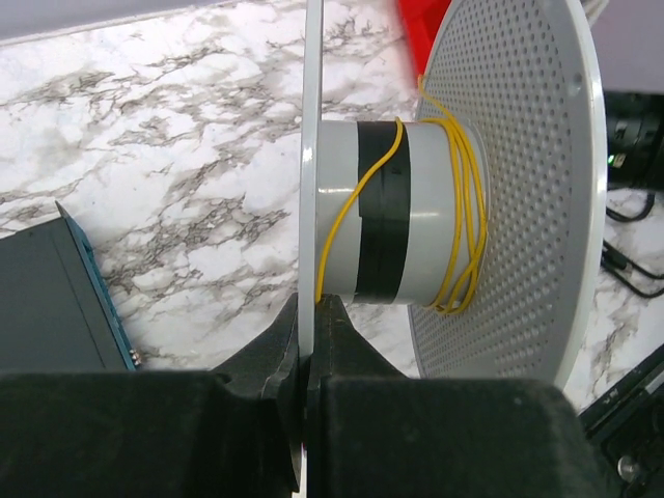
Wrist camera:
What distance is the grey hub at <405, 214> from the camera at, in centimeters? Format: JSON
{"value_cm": 14.5}
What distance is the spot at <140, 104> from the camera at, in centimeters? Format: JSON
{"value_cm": 49.0}
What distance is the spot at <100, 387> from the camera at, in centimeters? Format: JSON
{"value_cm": 3.4}
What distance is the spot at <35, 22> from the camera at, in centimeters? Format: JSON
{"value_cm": 48.6}
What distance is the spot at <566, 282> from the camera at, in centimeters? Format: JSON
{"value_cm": 9.9}
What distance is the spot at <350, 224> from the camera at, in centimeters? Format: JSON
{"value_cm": 14.5}
